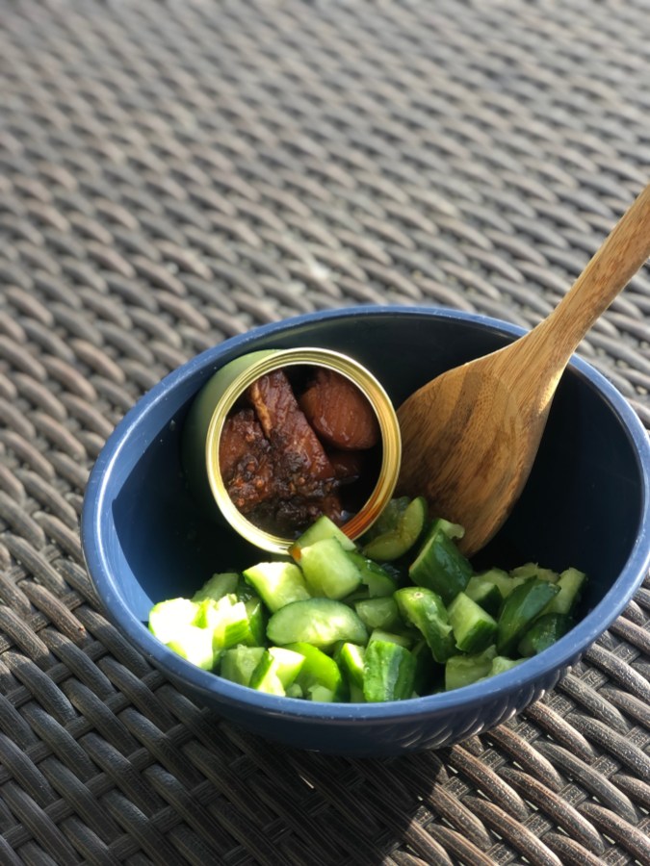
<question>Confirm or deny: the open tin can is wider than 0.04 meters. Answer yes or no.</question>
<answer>yes</answer>
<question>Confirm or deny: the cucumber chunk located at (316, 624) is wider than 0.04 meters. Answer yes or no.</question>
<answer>no</answer>
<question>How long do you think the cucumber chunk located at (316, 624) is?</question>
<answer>roughly 0.032 meters</answer>
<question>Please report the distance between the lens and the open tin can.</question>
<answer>roughly 0.591 meters</answer>
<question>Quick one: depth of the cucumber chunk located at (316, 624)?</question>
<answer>roughly 0.556 meters</answer>
